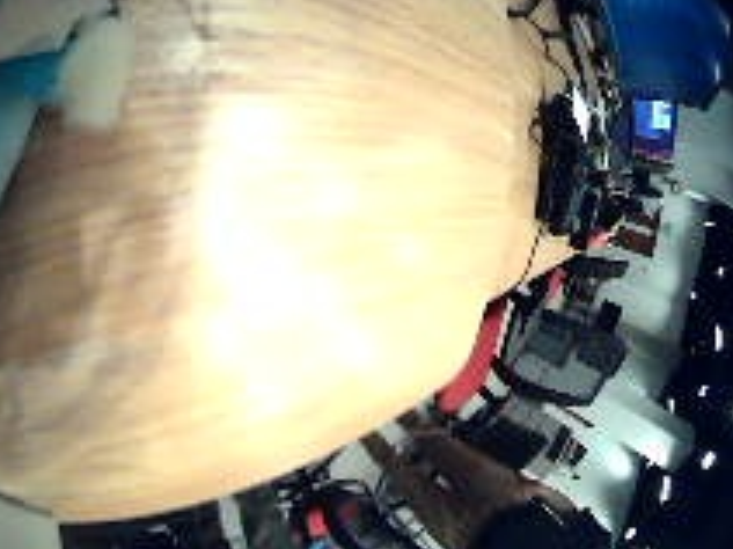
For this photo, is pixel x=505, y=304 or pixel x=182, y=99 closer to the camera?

pixel x=182, y=99

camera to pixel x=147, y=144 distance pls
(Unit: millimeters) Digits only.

51

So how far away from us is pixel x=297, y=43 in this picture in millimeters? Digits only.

66

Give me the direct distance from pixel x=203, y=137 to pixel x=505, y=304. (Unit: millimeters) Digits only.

1145

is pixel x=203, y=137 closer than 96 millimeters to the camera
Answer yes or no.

Yes.

